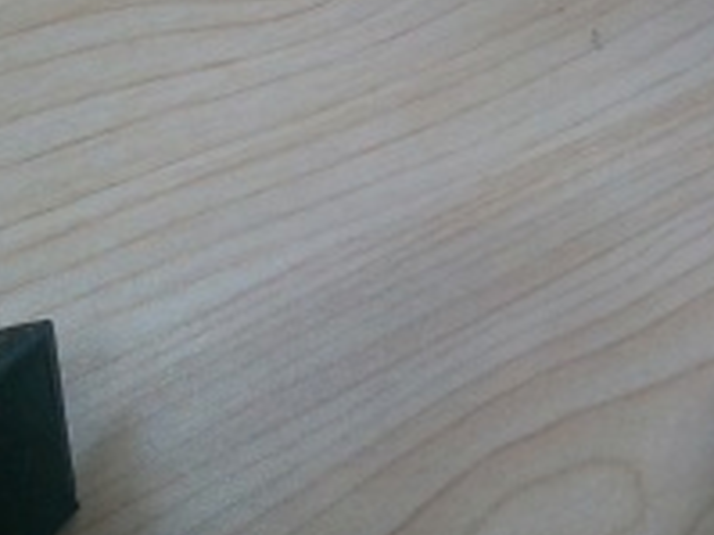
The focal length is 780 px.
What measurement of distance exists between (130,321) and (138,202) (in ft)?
0.06

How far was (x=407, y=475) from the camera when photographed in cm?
9.6

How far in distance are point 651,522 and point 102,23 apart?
114mm

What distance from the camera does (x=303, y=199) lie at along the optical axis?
0.12m

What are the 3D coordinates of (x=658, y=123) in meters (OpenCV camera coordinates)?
(0.047, -0.022, 0.122)

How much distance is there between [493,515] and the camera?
3.66 inches

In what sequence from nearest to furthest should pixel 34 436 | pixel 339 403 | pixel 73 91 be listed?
pixel 34 436
pixel 339 403
pixel 73 91

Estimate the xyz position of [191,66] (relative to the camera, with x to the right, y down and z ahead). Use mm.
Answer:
(-26, -32, 129)

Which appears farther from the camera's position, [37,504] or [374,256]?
[374,256]

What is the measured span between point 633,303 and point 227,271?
0.186 feet

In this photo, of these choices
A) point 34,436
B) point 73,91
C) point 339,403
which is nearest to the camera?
point 34,436

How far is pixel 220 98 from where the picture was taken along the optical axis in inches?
4.94

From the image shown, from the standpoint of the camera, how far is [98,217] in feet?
0.38

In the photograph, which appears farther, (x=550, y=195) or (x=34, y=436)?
(x=550, y=195)

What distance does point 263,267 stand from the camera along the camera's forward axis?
0.11 metres

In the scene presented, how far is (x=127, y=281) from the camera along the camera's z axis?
11.0 centimetres

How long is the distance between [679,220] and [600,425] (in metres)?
0.04

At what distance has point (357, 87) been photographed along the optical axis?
12.6 centimetres

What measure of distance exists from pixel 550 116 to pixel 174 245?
6.1 cm

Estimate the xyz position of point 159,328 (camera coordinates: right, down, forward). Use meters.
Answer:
(-0.027, 0.008, 0.106)

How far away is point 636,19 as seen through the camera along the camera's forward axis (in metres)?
0.13

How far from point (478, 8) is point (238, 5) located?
4.0 cm

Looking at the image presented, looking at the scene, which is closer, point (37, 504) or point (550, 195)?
point (37, 504)
